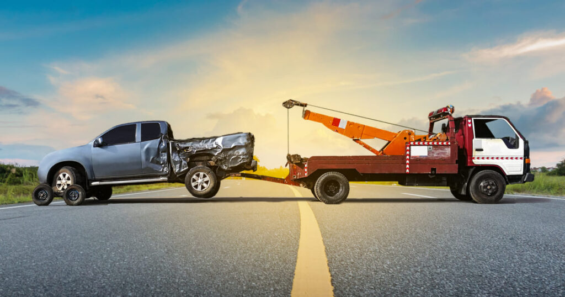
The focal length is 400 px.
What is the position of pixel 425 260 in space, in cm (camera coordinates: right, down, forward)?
(131, 103, 368)

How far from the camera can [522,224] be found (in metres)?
6.13

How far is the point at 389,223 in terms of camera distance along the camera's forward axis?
20.1 feet

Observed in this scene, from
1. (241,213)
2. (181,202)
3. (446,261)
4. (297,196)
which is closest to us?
(446,261)

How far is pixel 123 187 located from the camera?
20891 millimetres

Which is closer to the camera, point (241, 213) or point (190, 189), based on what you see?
point (241, 213)

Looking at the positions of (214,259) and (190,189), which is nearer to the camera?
(214,259)

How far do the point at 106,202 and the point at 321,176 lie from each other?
5.62m

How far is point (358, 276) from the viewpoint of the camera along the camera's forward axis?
3129mm

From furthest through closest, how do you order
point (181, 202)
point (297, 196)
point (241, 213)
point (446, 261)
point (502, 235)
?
point (297, 196) → point (181, 202) → point (241, 213) → point (502, 235) → point (446, 261)

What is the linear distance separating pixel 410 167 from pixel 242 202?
4399 mm

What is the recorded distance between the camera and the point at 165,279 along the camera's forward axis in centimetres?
310

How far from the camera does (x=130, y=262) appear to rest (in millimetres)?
3662

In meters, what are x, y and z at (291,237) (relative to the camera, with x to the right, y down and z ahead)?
(0.10, 1.09, 4.91)

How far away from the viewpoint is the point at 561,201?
1036cm

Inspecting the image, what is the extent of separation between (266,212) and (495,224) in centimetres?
379

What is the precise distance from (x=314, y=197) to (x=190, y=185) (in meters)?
3.50

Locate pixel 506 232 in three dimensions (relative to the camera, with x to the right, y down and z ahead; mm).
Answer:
(2998, 1128, 5387)

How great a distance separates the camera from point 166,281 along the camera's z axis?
303 cm

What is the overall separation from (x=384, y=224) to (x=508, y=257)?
7.15ft

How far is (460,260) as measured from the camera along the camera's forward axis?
373 centimetres

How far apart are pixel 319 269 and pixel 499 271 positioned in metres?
1.50
